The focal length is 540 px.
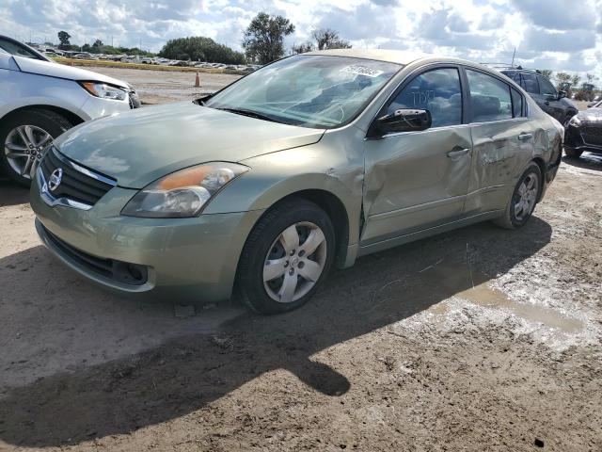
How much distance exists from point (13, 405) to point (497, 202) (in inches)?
166

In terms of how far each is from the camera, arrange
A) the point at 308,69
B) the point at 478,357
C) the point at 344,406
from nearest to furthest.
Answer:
the point at 344,406 < the point at 478,357 < the point at 308,69

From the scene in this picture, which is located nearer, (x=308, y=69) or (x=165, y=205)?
(x=165, y=205)

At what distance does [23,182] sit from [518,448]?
200 inches

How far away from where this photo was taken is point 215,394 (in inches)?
105

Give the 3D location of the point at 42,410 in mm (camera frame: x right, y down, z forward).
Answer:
(-1176, 837, 2438)

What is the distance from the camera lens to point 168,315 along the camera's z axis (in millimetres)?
3338

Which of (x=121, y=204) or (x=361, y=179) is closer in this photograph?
(x=121, y=204)

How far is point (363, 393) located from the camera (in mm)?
2791

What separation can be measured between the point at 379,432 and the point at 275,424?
495mm

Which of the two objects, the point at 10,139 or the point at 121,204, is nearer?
the point at 121,204

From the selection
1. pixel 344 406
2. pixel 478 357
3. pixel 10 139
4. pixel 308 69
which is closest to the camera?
pixel 344 406

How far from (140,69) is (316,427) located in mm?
31468

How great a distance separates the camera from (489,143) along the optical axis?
4.64 metres

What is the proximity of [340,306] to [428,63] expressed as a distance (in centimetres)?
204

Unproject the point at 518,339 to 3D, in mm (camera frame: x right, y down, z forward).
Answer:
(1433, 746, 3523)

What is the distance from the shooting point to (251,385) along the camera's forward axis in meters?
2.76

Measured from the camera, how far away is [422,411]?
2703 millimetres

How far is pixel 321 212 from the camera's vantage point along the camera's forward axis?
3.41 metres

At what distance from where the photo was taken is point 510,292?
13.8ft

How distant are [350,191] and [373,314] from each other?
33.5 inches

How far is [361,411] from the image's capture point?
2.65m

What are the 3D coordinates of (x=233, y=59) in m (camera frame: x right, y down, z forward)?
(-8.76, -21.61, 69.69)
